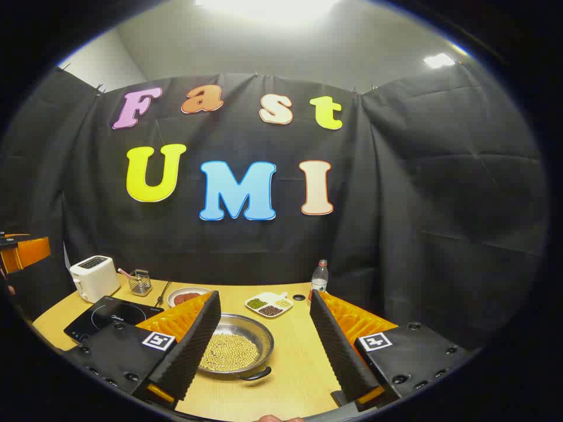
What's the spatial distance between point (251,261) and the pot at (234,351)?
52.3 centimetres
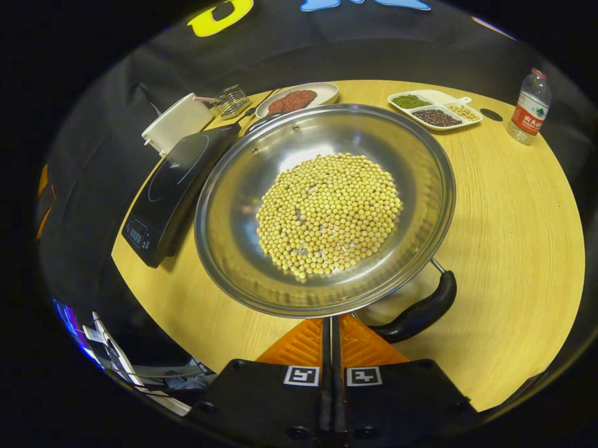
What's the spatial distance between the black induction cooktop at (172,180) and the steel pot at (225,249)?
27.5 centimetres
